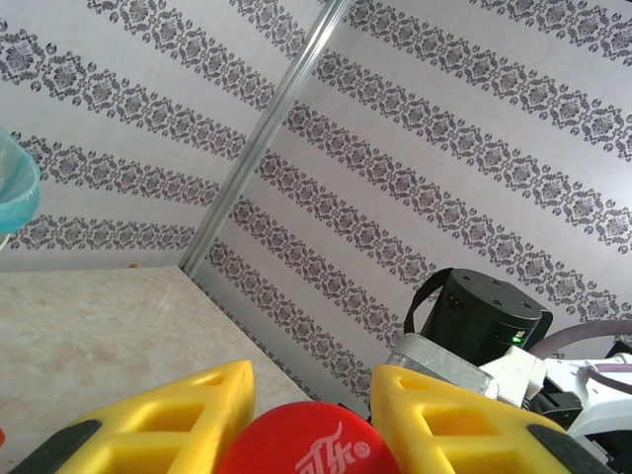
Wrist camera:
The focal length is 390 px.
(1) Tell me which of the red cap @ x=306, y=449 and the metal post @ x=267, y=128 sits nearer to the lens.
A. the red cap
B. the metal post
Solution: A
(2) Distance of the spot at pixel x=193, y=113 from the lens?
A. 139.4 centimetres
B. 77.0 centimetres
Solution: B
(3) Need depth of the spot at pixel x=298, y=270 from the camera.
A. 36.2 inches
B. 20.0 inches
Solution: A
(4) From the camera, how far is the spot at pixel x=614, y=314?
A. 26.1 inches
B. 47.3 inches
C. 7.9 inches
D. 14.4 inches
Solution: A
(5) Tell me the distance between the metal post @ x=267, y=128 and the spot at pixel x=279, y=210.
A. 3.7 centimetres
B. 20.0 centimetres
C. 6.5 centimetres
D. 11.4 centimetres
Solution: B
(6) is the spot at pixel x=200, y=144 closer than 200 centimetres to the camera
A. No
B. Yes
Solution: B
